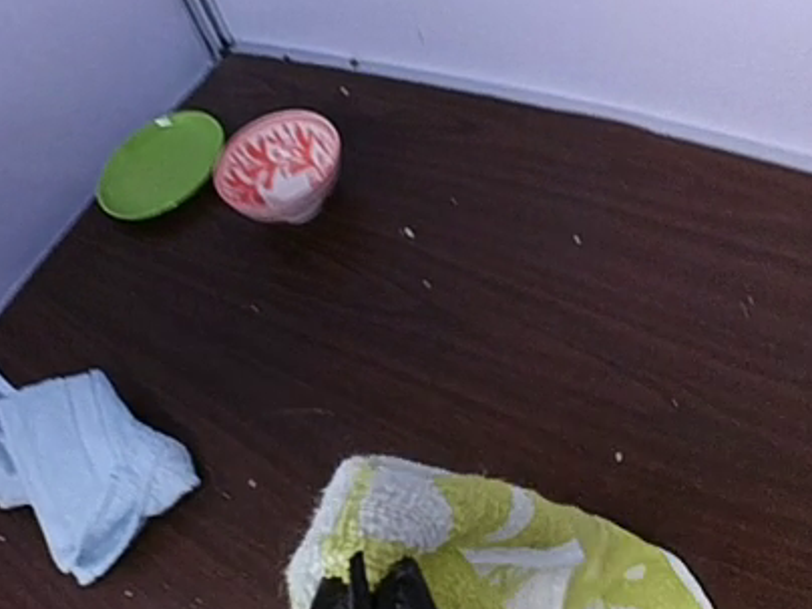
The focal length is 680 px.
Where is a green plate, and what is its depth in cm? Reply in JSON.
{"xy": [163, 163], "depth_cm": 70.6}
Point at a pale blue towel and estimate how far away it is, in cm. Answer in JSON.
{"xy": [57, 447], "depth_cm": 45.7}
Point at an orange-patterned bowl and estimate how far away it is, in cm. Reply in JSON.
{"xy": [280, 165], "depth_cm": 62.7}
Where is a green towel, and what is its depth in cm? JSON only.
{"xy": [583, 597], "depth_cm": 34.0}
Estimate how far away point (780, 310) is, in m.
0.423
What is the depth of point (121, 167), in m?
0.717
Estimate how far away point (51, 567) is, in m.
0.442
